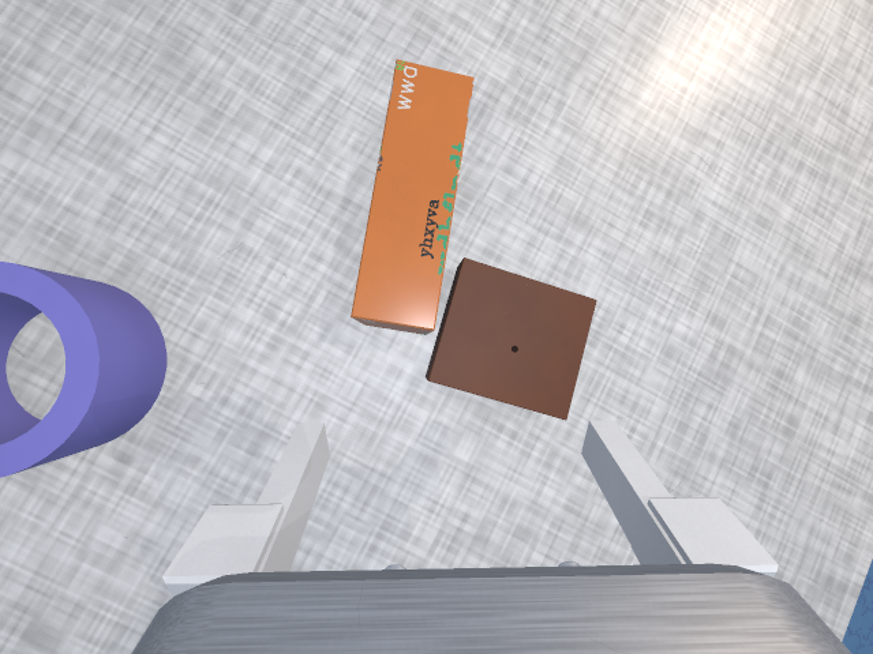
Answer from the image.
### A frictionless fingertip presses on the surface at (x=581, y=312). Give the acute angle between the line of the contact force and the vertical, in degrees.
About 0 deg

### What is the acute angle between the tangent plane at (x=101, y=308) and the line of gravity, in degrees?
About 0 deg

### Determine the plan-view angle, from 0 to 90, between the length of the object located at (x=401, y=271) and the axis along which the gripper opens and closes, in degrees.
About 81 deg

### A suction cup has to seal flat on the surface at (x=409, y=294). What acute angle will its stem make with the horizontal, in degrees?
About 90 deg

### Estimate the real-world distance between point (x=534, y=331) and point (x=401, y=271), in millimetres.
About 96 millimeters

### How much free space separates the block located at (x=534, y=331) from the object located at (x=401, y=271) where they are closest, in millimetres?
About 8 millimeters

